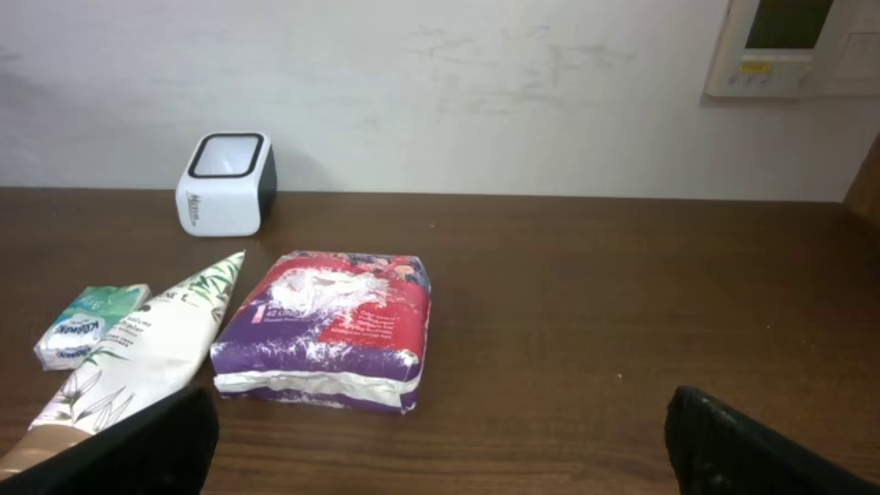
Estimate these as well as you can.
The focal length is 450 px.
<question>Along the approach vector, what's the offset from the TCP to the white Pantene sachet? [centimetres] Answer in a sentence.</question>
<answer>I'd say 15.5 cm.</answer>
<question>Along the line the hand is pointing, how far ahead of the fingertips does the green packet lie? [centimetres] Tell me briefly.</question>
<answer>22.4 cm from the fingertips.</answer>
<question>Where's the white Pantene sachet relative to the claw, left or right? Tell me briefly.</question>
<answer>Left!</answer>
